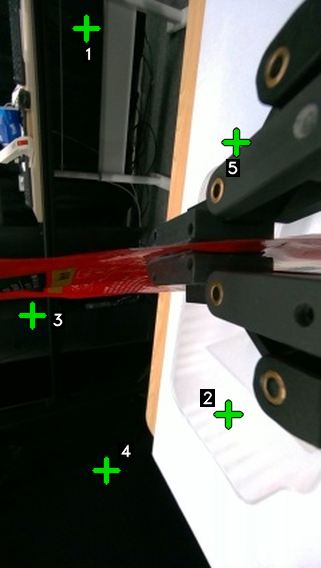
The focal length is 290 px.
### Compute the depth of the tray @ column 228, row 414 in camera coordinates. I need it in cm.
28.7

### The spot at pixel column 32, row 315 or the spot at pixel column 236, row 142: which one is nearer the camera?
spot at pixel column 236, row 142

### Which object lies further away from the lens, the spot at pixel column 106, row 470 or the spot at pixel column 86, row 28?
spot at pixel column 86, row 28

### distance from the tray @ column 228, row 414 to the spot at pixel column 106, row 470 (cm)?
107.8

